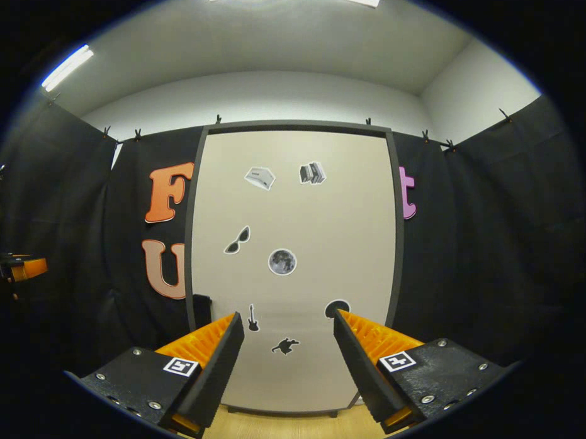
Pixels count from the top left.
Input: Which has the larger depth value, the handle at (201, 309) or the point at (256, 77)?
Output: point at (256, 77)
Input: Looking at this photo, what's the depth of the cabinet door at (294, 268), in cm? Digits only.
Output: 32.8
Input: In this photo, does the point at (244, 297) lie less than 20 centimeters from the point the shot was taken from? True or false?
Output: False.
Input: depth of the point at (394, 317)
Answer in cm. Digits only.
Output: 88.1
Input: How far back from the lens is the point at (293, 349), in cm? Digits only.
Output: 31.4
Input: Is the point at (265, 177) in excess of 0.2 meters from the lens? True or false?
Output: True.
